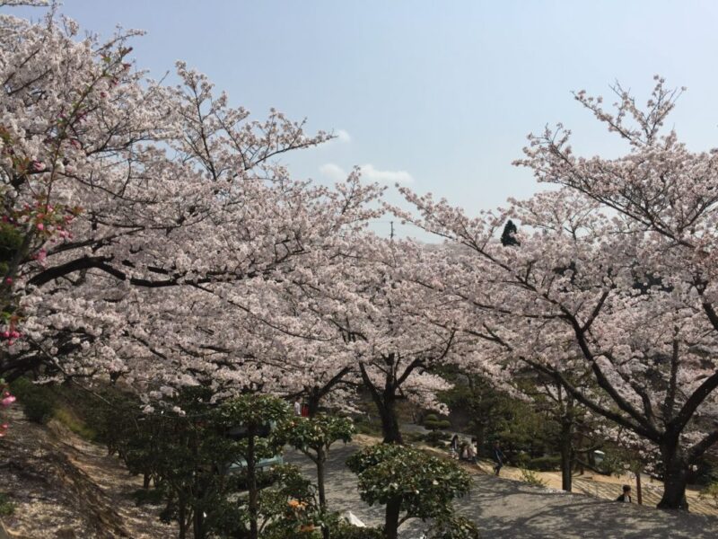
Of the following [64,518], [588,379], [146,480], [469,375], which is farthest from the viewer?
[469,375]

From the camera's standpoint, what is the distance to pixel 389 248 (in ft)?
43.5

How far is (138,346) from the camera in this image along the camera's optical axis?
7957 millimetres

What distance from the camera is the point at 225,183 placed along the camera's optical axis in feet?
25.8

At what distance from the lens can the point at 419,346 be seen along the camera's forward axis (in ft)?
44.7

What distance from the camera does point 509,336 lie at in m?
11.0

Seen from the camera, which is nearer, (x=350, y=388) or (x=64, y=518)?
(x=64, y=518)

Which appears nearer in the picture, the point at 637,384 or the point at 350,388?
the point at 637,384

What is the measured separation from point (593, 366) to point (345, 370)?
7665mm

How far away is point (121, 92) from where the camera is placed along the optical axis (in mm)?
6664

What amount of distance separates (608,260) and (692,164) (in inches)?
76.4

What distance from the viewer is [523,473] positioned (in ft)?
58.0

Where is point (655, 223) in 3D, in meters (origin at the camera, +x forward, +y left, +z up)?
(7.94, -4.63, 0.72)

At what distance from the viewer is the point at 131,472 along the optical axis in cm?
1388

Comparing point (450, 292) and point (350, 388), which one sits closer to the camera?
point (450, 292)

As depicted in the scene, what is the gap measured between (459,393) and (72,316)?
19744 millimetres

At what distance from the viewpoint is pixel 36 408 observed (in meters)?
15.5

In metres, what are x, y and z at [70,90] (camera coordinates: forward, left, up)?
(6.14, 3.48, 2.16)

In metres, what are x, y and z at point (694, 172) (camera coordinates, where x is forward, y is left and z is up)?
(7.88, -5.20, 1.51)

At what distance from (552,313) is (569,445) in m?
8.42

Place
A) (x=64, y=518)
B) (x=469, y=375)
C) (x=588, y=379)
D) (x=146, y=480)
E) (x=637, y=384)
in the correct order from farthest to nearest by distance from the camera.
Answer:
(x=469, y=375) → (x=588, y=379) → (x=146, y=480) → (x=637, y=384) → (x=64, y=518)

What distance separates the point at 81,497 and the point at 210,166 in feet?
22.5

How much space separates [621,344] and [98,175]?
34.0 feet
